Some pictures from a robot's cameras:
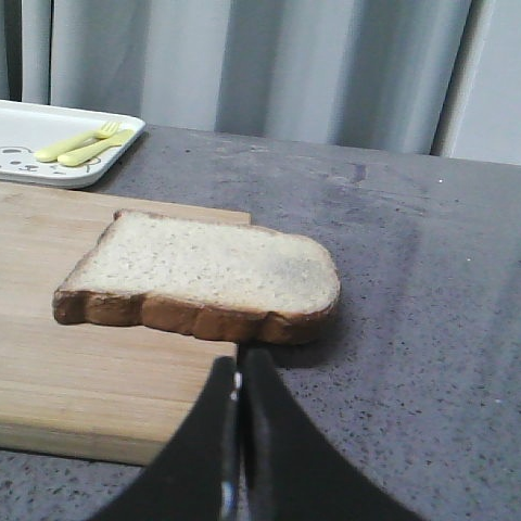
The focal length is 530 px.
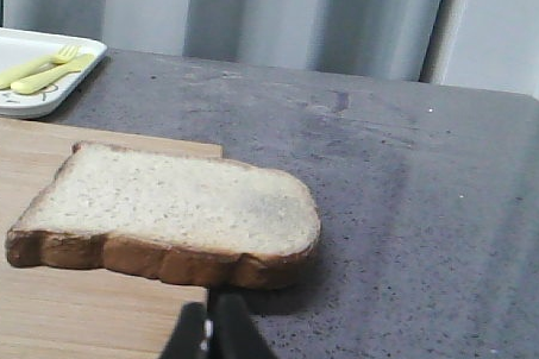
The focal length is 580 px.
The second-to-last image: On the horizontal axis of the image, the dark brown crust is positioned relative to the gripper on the left.
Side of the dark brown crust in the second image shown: left.
